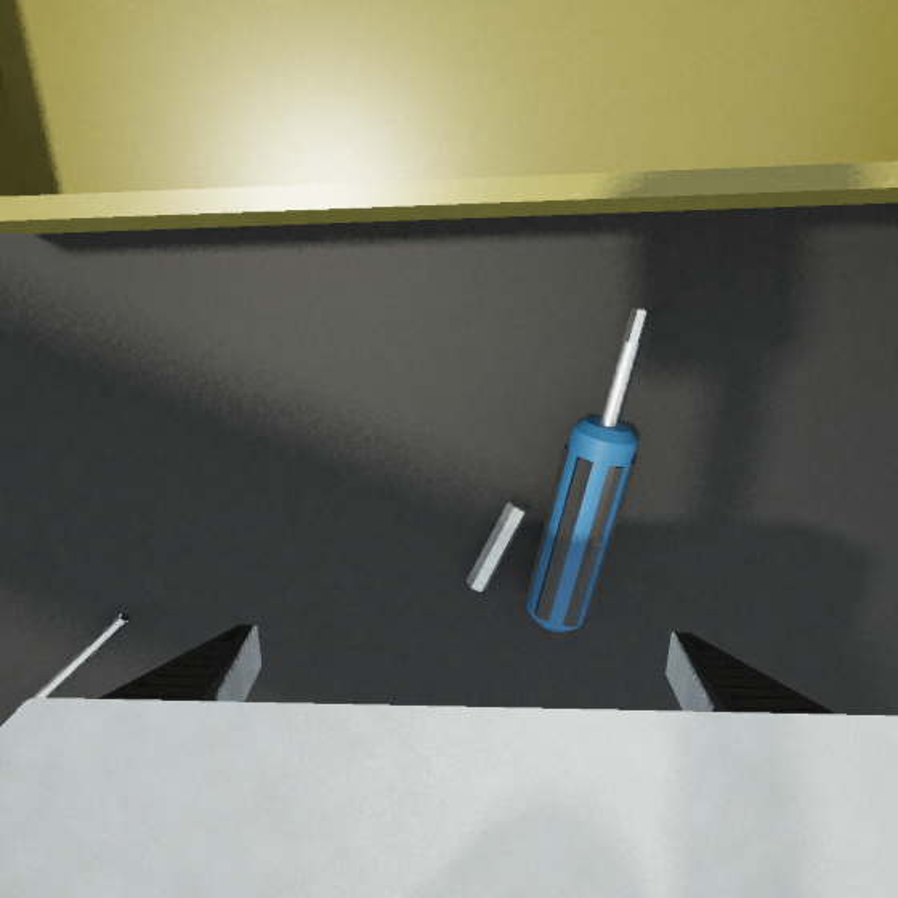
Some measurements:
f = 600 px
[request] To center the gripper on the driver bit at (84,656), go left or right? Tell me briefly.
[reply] Left for the driver bit at (84,656).
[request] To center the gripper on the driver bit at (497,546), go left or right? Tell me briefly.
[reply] Right for the driver bit at (497,546).
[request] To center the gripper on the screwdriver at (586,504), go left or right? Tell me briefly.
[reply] Right for the screwdriver at (586,504).
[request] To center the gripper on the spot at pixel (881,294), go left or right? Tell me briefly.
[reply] Right for the spot at pixel (881,294).
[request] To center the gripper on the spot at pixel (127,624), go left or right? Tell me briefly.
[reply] Left for the spot at pixel (127,624).
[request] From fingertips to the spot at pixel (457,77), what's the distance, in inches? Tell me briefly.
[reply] I'd put it at 6.1 inches.
